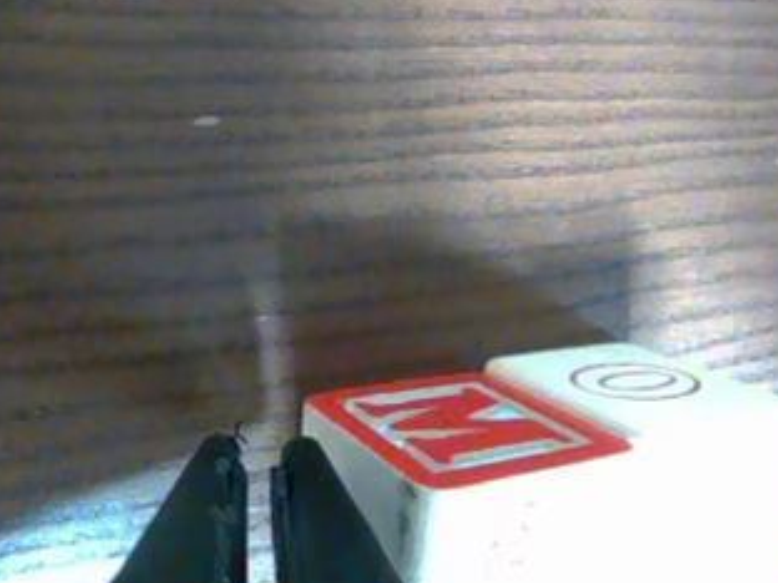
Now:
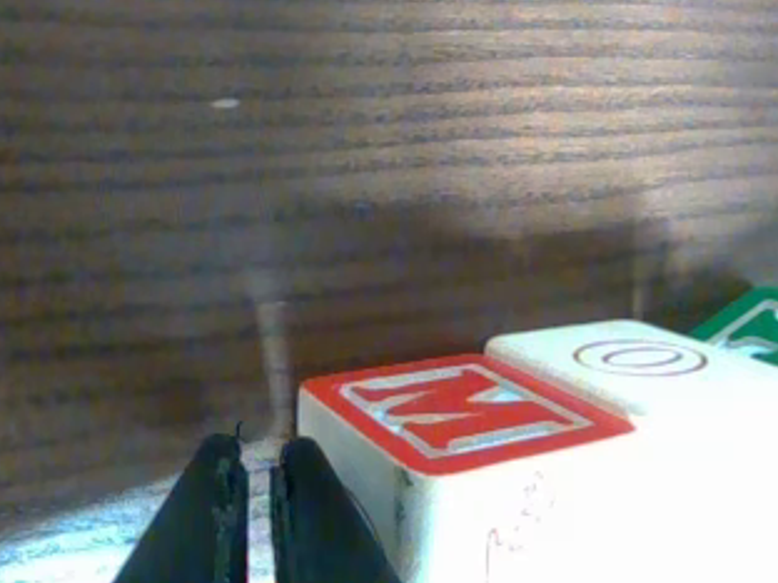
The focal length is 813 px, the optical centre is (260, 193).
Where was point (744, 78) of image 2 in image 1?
[722, 90]
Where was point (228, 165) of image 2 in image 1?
[209, 182]
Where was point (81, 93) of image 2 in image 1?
[62, 112]
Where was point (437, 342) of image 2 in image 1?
[419, 354]
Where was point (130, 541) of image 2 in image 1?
[120, 550]
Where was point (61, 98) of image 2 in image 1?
[42, 117]
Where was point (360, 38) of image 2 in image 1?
[340, 55]
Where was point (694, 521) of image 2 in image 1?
[671, 532]
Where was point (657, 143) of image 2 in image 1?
[636, 155]
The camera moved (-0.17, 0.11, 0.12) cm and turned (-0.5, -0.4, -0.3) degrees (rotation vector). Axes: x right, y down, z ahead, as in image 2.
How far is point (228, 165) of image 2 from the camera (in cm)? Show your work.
In image 1: (209, 182)
Lens distortion: small
Corrected for the turn = (209, 182) rotated by (0.5, 0.4, 0.3) degrees = (215, 175)
Disparity in x = 215 - 228 = -13 px
Pixels from centre = 215 - 260 = -45 px
Depth = (focal length · move right - pixels from centre · move ahead) / disparity = (813 · (-0.17) - (-45) · 0.12) / (-13) = (-138.21 - (-5.4)) / (-13) = -132.81 / (-13) = 10.2 cm
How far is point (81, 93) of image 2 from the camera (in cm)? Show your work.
In image 1: (62, 112)
Lens distortion: small
Corrected for the turn = (62, 112) rotated by (0.5, 0.4, 0.3) degrees = (68, 104)
Disparity in x = 68 - 81 = -13 px
Pixels from centre = 68 - 260 = -192 px
Depth = (focal length · move right - pixels from centre · move ahead) / disparity = (813 · (-0.17) - (-192) · 0.12) / (-13) = (-138.21 - (-23.04)) / (-13) = -115.17 / (-13) = 8.9 cm
